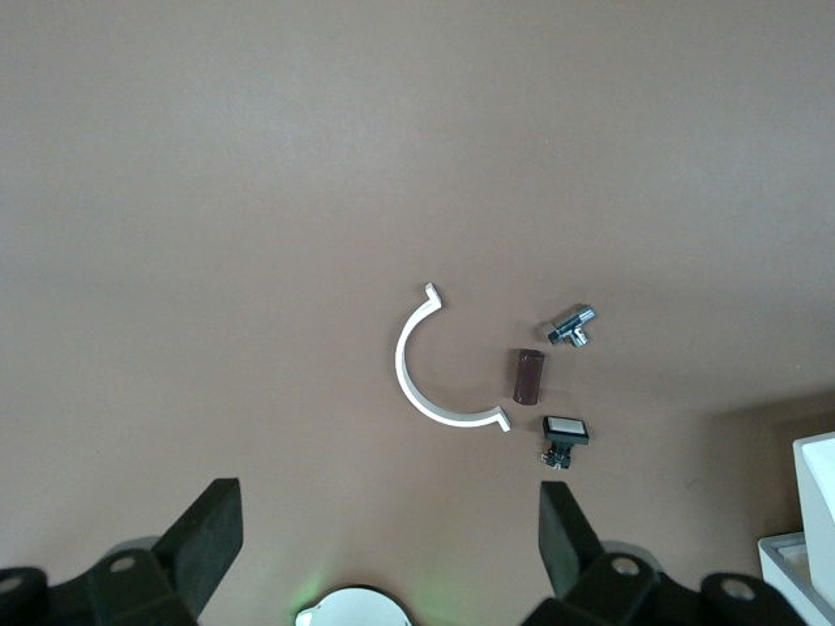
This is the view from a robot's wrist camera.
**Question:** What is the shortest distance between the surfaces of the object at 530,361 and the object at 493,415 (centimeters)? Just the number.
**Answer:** 2.0

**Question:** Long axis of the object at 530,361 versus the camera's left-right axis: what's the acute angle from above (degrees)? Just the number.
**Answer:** 84

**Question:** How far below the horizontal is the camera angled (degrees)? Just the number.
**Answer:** 75

